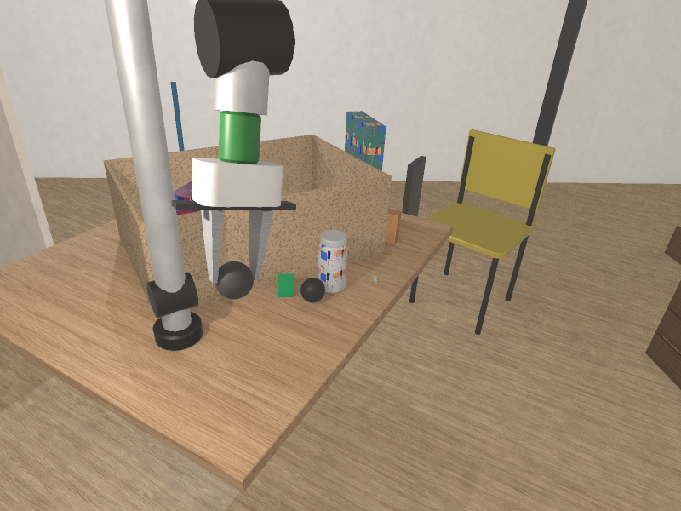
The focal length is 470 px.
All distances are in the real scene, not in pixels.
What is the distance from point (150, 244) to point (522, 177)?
6.311ft

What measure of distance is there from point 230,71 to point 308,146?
1.02 meters

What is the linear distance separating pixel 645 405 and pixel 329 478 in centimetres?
135.7

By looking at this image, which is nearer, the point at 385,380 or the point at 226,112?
the point at 226,112

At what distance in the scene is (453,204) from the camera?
249.7cm

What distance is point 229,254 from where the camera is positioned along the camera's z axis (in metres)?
1.01

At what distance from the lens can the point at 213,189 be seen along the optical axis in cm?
45.7

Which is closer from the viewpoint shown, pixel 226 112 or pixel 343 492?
pixel 226 112

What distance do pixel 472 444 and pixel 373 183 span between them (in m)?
1.13

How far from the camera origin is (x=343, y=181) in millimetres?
1353

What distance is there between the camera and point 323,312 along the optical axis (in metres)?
1.03

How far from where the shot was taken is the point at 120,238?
1263mm

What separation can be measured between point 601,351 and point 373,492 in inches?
53.51

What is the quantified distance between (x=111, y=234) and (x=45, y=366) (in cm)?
50.3

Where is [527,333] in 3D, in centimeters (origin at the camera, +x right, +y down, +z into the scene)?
(92.6, 38.6, 231.2)

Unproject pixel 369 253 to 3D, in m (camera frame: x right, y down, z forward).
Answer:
(0.076, -0.006, 1.247)

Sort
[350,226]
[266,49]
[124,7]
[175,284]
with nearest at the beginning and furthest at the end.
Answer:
[266,49] → [124,7] → [175,284] → [350,226]

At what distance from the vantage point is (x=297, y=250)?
1.11 m

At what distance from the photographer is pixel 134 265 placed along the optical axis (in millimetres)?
1107

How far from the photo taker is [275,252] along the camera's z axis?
42.48 inches

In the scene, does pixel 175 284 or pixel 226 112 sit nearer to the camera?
pixel 226 112

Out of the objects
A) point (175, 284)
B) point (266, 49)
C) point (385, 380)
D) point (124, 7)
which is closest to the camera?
point (266, 49)

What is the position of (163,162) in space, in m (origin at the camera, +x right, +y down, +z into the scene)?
(-0.281, -0.148, 0.742)
